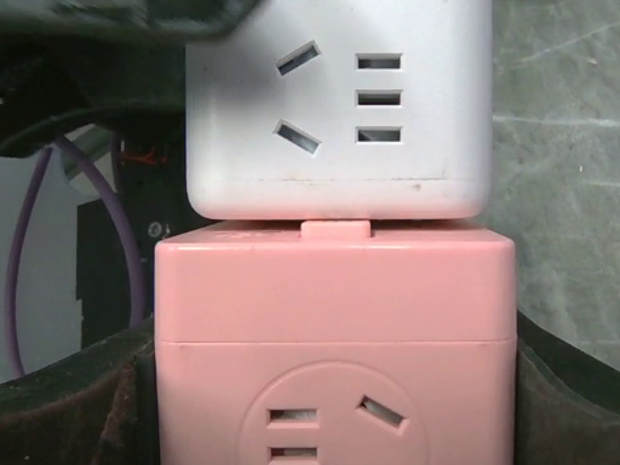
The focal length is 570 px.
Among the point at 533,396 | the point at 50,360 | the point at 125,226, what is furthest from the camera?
the point at 50,360

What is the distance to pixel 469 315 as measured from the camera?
0.090 m

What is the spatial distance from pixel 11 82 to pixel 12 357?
275 mm

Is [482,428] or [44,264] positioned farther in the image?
[44,264]

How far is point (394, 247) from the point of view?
3.59 inches

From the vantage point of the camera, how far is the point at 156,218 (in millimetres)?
363

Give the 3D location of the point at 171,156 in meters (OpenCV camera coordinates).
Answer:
(-0.085, -0.047, 0.366)

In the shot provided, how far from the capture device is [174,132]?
13.92 inches

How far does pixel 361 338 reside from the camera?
9.2 centimetres

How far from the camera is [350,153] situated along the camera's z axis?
0.099 m

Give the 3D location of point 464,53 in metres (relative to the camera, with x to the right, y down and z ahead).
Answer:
(0.027, -0.032, 0.098)

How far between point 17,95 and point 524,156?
0.217m

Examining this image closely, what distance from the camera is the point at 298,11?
9.9 centimetres

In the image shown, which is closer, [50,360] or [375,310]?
[375,310]

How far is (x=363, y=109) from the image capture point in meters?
0.099

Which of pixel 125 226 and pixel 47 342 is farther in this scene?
pixel 47 342

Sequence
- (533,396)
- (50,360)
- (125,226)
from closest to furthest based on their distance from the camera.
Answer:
1. (533,396)
2. (125,226)
3. (50,360)

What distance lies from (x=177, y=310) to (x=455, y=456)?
0.167 feet

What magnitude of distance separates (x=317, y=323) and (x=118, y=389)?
0.100 feet

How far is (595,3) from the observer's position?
0.888 ft

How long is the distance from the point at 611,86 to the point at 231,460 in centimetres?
25.3

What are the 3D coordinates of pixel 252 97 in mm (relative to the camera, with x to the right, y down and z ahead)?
(-10, -23, 100)

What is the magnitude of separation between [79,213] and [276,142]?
341 mm
